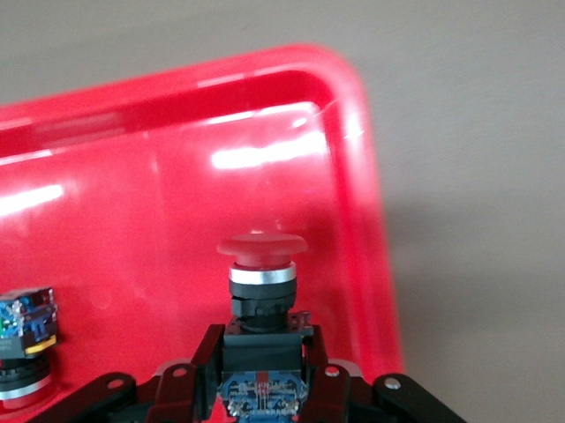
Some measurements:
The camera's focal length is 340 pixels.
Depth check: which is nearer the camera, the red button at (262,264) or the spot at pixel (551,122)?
red button at (262,264)

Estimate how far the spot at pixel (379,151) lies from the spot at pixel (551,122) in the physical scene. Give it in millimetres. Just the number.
102

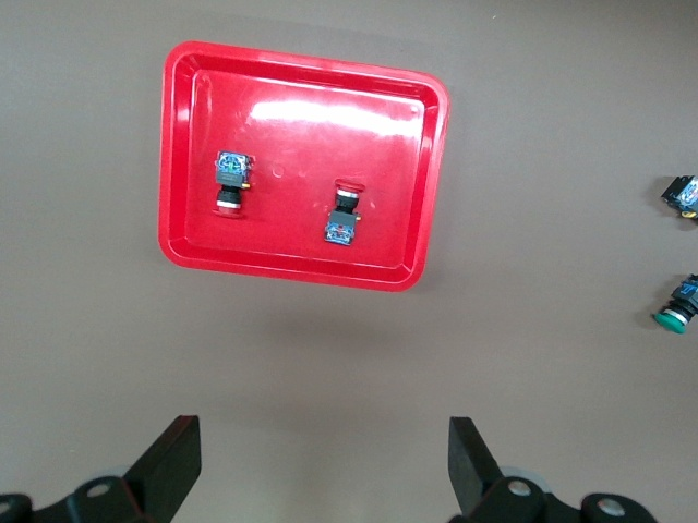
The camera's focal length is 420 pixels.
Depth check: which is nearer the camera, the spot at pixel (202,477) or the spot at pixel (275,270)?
spot at pixel (275,270)

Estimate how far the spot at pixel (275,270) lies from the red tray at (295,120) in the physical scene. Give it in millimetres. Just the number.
188

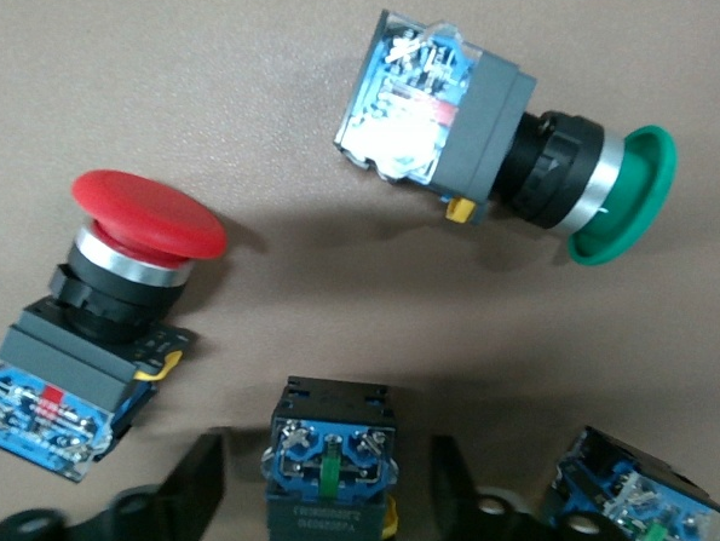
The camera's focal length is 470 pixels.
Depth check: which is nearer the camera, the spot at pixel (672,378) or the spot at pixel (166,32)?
spot at pixel (166,32)

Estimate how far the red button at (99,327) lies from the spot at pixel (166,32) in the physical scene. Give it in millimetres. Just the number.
84

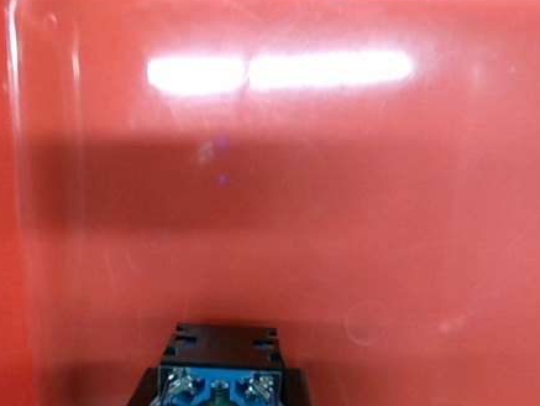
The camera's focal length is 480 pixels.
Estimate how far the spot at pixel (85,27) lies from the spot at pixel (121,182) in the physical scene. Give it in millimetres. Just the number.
46

